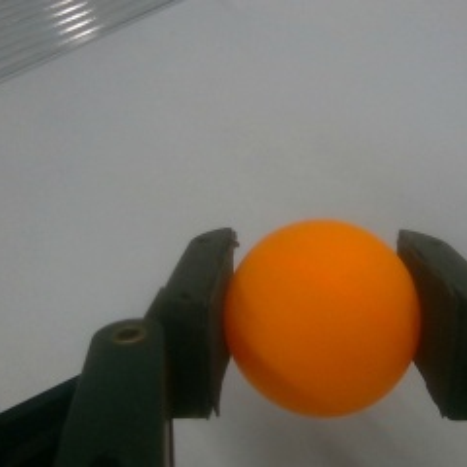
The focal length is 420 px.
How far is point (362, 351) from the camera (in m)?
0.071
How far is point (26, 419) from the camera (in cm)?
6.1
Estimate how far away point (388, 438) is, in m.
0.128
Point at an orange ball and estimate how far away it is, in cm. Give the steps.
Location: (320, 302)
Endpoints: (224, 318), (419, 318)
Span in pixels = 419 - 224 = 195 px
True span ≈ 3.6 cm
Distance from the camera = focal length · true span / span in pixels = 420 · 3.6 / 195 = 7.8 cm
